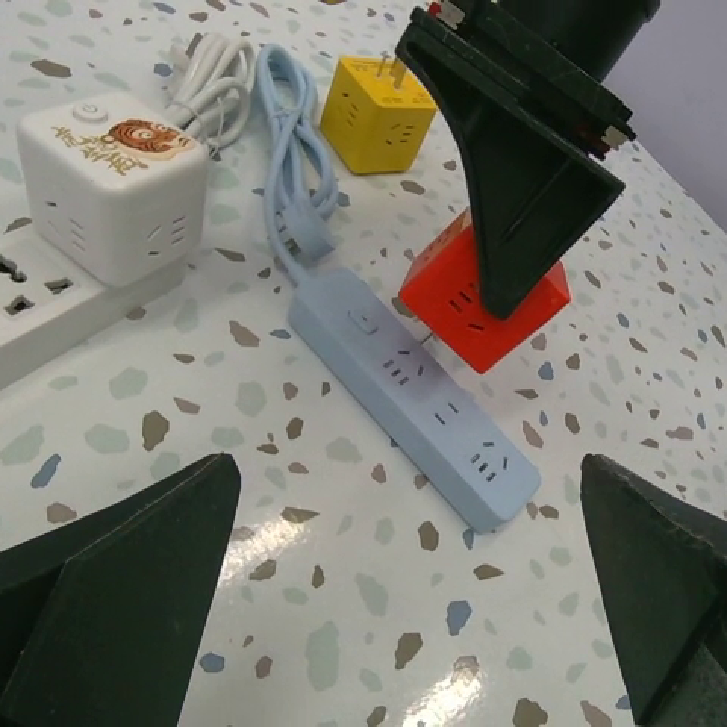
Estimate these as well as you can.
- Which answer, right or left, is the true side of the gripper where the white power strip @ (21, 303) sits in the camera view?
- left
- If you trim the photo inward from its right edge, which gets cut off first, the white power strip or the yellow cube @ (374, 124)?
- the yellow cube
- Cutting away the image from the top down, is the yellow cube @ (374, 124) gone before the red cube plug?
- yes
